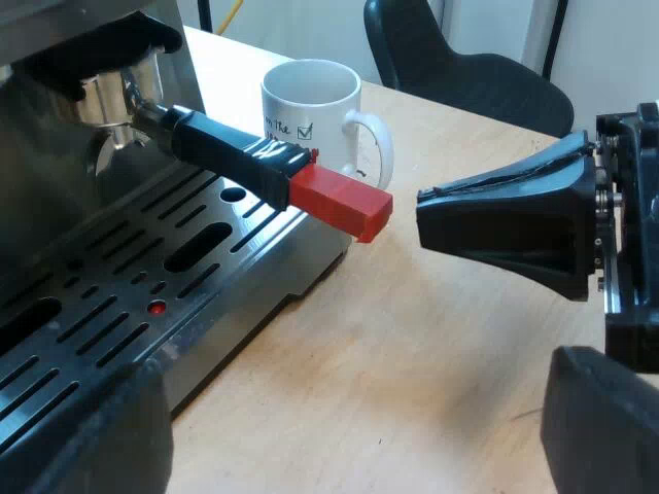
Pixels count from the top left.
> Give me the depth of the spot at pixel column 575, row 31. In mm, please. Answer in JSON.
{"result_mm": 1378}
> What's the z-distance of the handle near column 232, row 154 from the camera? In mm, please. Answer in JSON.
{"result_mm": 300}
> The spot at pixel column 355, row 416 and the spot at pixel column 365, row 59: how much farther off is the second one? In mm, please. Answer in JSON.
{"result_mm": 1191}
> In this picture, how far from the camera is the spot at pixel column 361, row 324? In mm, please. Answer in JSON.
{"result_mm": 438}
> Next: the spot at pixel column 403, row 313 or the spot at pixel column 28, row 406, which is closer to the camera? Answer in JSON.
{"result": "spot at pixel column 28, row 406"}
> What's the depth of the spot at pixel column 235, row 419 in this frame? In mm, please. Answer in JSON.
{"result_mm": 378}
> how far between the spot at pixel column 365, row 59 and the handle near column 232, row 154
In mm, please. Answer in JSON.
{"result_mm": 1359}
